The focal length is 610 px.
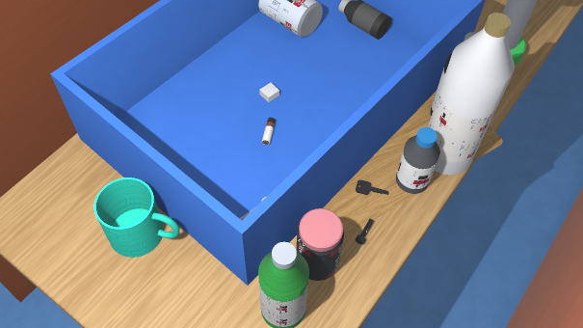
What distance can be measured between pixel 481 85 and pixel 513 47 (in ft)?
1.18

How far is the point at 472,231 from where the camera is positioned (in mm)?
1710

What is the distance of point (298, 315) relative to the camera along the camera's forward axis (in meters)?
0.85

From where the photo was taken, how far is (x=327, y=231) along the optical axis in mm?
843

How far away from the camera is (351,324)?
89.0cm

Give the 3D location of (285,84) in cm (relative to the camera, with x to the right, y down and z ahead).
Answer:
(-1.1, -14.8, 113.0)

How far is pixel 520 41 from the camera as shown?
115.5cm

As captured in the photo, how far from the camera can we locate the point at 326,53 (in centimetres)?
117.4

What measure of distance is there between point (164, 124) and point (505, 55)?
0.58 m

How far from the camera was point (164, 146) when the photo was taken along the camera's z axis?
3.445 ft

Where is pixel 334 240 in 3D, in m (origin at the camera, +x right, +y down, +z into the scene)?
(0.059, 0.104, 0.835)

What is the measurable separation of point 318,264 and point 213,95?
1.319ft

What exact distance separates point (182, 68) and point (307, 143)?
0.945ft

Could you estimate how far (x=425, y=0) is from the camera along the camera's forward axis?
111.1 cm

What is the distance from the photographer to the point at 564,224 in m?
1.68

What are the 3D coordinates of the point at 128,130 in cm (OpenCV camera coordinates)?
(-23.0, -4.7, 86.1)
